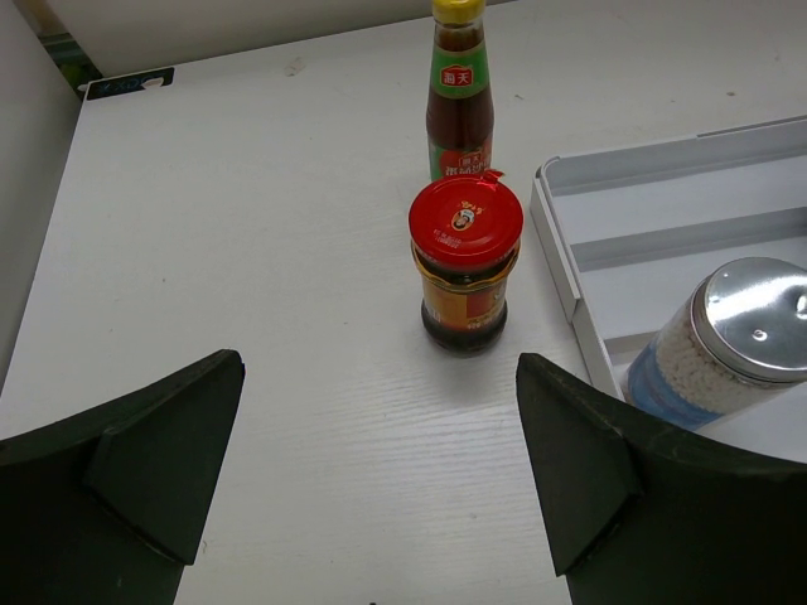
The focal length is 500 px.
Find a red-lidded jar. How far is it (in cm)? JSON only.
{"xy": [467, 219], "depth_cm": 28.2}
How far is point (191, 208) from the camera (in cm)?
49.8
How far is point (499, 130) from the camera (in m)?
0.498
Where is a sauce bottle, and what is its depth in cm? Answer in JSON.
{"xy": [460, 101], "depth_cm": 34.7}
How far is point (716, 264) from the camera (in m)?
0.392
